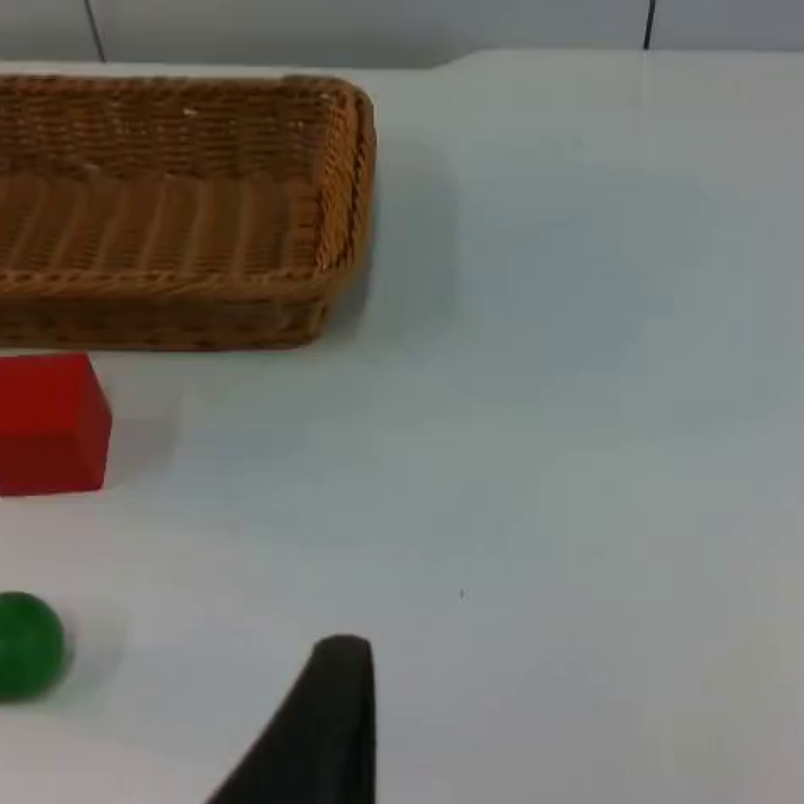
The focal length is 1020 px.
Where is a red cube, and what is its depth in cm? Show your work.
Position in the image: (39, 424)
Opposite edges: (33, 356), (41, 495)
Size in pixels = √((41 − 33)² + (495 − 356)²) = 139 px
Actual size ≈ 6.6 cm
Distance from the camera = focal length × actual size / size in pixels = 1020 × 6.6 / 139 = 48.4 cm
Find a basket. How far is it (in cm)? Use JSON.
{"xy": [106, 320], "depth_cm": 52.7}
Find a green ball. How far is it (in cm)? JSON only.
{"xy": [9, 644], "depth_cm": 40.4}
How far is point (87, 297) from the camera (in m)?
0.499
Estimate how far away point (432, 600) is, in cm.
45.6
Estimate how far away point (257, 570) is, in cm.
46.7
